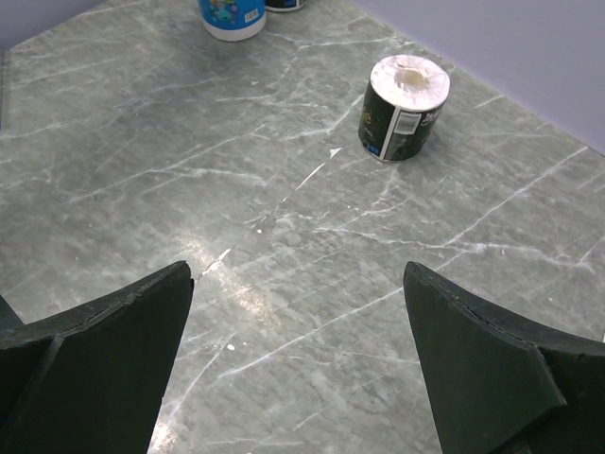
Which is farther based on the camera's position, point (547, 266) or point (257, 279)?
point (547, 266)

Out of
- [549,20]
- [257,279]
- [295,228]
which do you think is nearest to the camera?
[257,279]

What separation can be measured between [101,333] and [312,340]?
0.35m

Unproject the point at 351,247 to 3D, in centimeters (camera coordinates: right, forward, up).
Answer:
(5.2, 46.7, -2.8)

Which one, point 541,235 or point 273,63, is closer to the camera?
point 541,235

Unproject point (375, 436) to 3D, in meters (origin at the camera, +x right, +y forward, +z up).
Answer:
(0.067, 0.375, -0.215)

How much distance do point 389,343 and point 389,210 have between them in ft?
0.56

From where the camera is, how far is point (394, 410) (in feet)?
1.27

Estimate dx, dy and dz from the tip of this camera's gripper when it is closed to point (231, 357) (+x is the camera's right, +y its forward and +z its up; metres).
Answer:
(-0.079, 0.250, -0.125)

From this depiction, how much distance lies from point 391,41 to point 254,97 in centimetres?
27.3

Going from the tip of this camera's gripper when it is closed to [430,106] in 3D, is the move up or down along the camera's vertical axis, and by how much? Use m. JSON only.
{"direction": "up", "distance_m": 0.160}

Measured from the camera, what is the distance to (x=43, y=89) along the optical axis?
0.55 m

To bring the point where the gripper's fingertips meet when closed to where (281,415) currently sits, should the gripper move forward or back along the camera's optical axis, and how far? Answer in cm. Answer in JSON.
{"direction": "forward", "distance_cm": 22.9}

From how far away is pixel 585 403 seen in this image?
0.176ft

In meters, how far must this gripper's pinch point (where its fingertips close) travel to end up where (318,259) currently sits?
0.31

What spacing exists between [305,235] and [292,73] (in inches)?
11.24

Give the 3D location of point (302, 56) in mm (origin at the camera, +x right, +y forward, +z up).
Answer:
(-13, 615, 280)

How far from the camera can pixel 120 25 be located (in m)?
0.62

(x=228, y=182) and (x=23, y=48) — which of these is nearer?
(x=228, y=182)

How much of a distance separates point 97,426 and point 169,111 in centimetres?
53.1

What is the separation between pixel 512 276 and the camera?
0.46 m

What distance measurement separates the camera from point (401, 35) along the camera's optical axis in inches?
25.81

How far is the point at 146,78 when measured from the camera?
0.57 meters

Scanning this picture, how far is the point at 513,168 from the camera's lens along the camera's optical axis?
54.0 cm

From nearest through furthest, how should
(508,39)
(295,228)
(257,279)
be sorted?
(257,279) → (295,228) → (508,39)

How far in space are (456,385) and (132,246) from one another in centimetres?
43.3

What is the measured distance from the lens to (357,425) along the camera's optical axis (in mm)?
379
